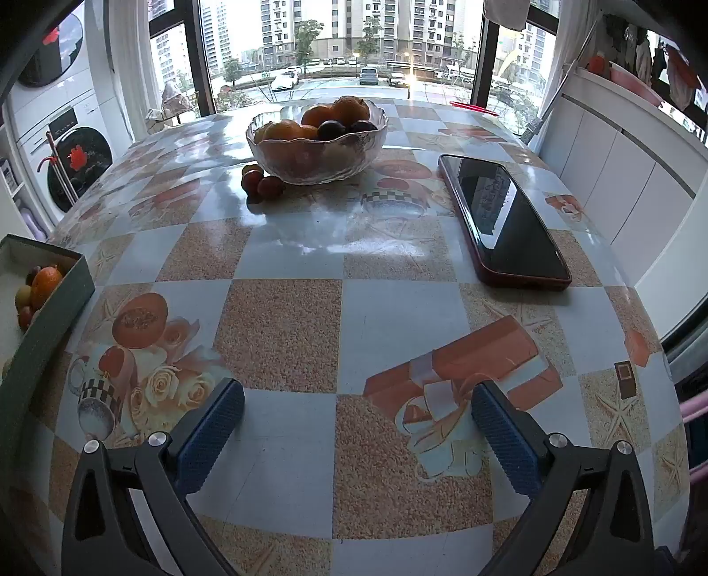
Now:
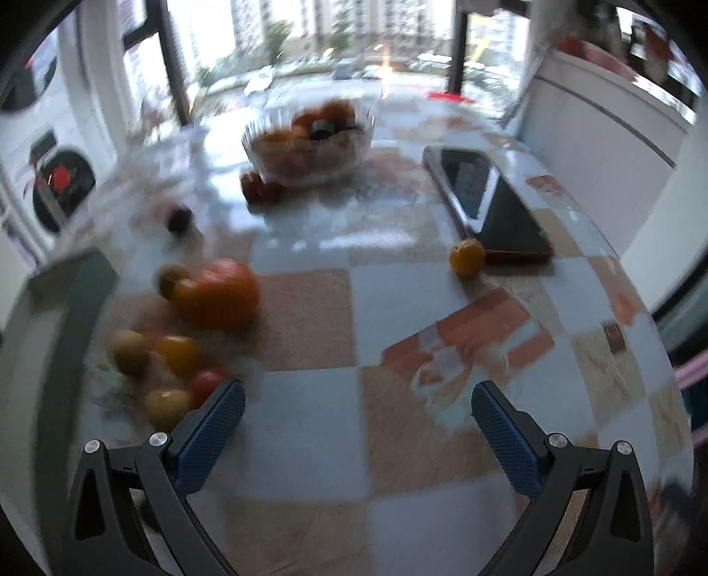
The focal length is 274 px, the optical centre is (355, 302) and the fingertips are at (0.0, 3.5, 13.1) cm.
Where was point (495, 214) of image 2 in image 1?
[511, 233]
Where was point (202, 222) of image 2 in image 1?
[202, 216]
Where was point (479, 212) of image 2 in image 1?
[494, 229]
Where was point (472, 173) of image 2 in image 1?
[490, 187]
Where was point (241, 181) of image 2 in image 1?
[243, 176]
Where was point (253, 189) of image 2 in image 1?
[254, 185]
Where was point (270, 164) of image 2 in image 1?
[272, 159]
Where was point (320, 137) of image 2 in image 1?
[329, 136]
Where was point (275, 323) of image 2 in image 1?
[254, 334]
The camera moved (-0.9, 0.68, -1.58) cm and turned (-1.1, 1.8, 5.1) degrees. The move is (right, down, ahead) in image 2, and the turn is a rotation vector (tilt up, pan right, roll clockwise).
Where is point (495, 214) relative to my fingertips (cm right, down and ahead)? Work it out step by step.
Same point in image 1: (511, 233)
Lens distortion: too large to triangulate
Depth by eye ≈ 18.5 cm
Right of the camera ≈ 10.9 cm
Down from the camera ≈ -6.8 cm
Offset = (right, down, depth) − fingertips = (10.9, -6.8, 18.5) − (0.0, 3.5, 13.1) = (10.9, -10.3, 5.4) cm
Between the fingers? no
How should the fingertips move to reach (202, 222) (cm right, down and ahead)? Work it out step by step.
Same point in image 1: (202, 216)
Lens distortion: too large to triangulate
Depth by eye ≈ 20.4 cm
Right of the camera ≈ -13.3 cm
Down from the camera ≈ -7.0 cm
Offset = (right, down, depth) − fingertips = (-13.3, -7.0, 20.4) − (0.0, 3.5, 13.1) = (-13.3, -10.5, 7.3) cm
Between the fingers? no
